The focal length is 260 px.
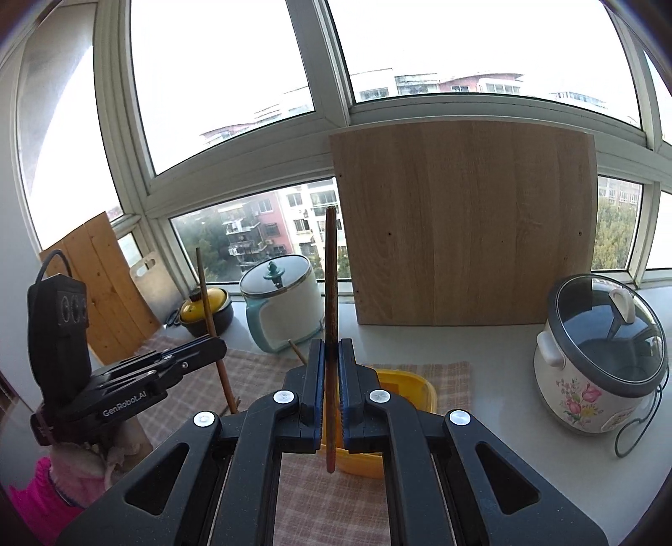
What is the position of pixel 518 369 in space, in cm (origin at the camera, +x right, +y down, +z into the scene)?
(34.5, 16.6, 36.2)

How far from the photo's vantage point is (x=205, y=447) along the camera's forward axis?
0.168 feet

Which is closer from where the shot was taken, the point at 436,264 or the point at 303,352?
the point at 436,264

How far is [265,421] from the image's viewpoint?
64mm

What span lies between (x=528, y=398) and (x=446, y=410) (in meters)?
0.153

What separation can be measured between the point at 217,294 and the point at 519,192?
748 mm

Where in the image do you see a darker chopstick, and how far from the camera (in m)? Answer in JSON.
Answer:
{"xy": [330, 273], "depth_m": 0.123}

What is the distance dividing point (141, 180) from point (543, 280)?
113.2 centimetres

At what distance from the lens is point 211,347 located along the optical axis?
0.582 ft

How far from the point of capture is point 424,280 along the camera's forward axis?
48.9cm

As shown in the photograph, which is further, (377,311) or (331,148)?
(377,311)

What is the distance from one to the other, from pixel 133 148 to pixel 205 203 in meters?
0.366

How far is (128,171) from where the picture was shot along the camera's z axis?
0.614 m

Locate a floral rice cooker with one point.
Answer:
(597, 357)

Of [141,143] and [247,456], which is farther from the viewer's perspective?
[141,143]

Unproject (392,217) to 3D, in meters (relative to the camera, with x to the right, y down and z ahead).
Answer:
(0.114, -0.114, 0.460)

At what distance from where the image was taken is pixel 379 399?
7.5 centimetres

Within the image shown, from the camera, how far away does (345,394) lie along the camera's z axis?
0.079 m

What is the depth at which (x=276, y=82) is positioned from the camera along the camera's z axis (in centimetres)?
44.2
